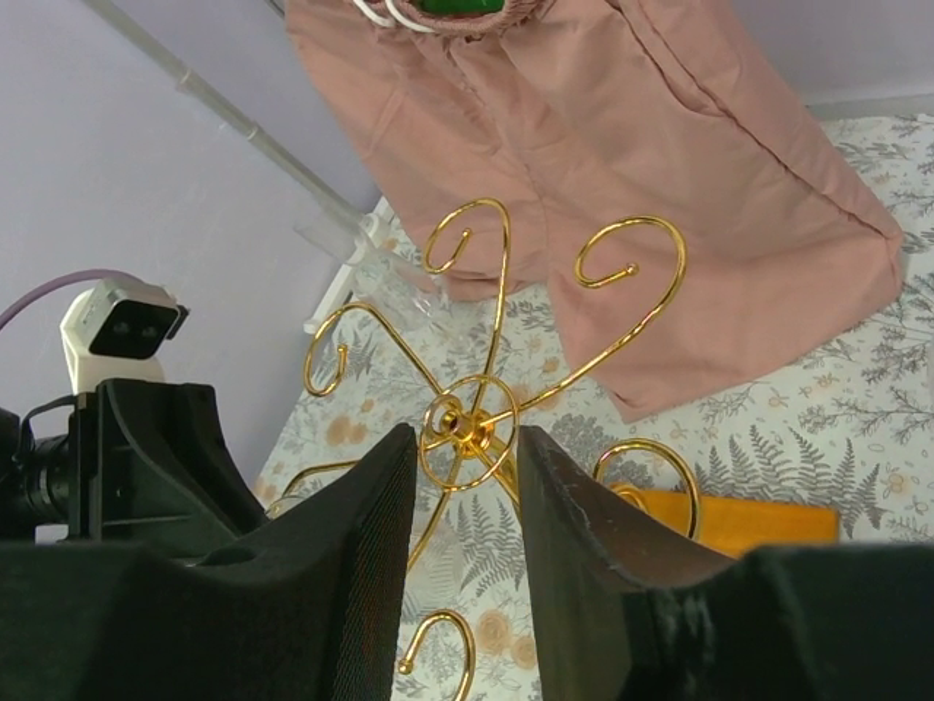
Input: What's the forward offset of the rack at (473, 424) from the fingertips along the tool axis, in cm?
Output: 8.1 centimeters.
